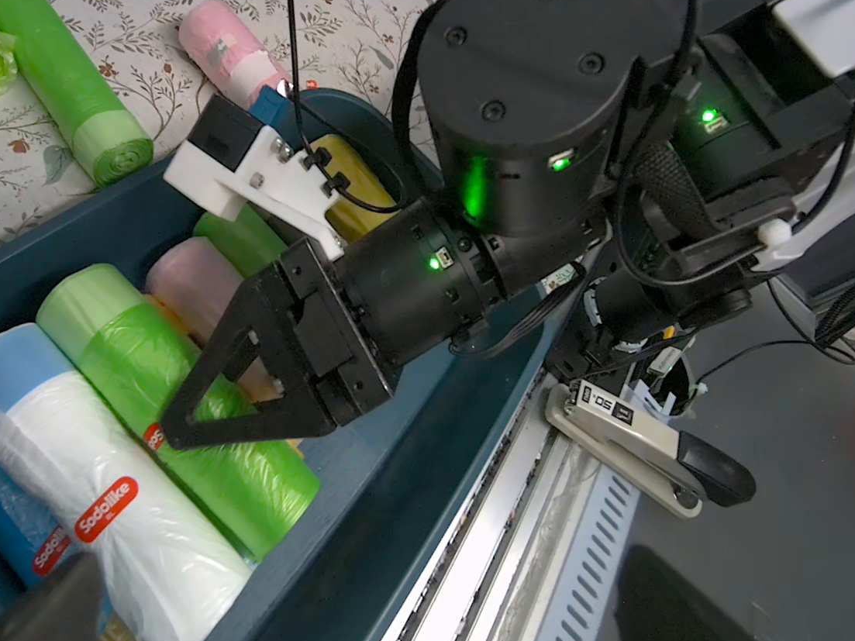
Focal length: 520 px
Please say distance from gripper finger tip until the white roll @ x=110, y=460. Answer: 15.9 cm.
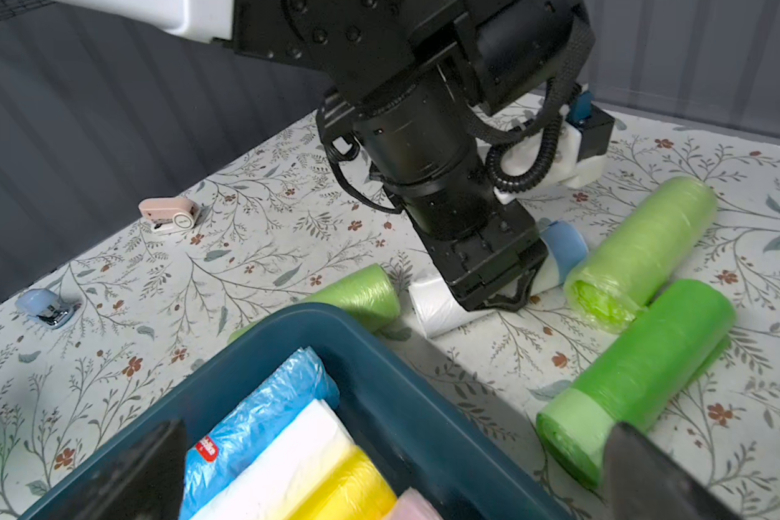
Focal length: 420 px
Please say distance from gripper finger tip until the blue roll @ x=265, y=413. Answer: 21.4 cm.
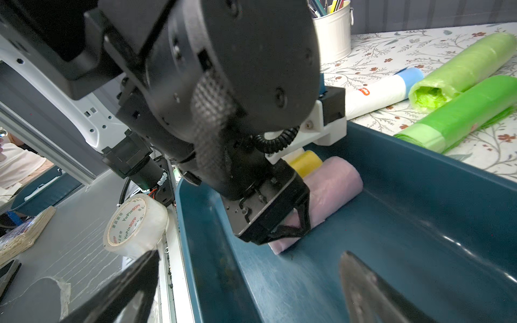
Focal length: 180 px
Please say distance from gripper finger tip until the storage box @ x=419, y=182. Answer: 19.0 cm.
